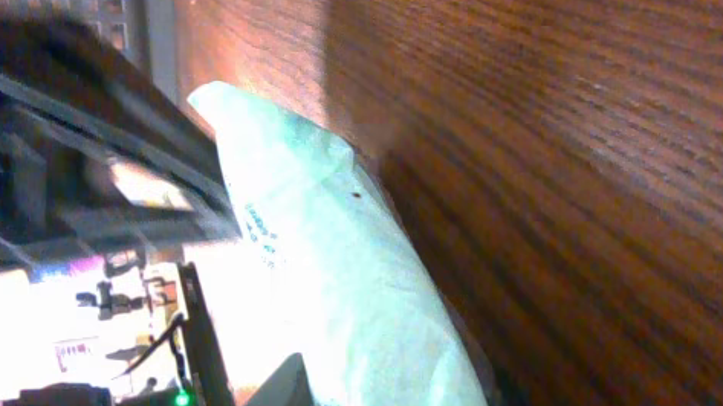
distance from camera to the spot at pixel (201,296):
0.540 m
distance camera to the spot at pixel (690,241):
0.059 m
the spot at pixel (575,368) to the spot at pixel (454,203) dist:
0.040 m
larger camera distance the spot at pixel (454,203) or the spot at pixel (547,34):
the spot at pixel (454,203)
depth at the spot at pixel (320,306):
0.085 m
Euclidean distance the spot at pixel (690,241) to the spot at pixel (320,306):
0.056 m
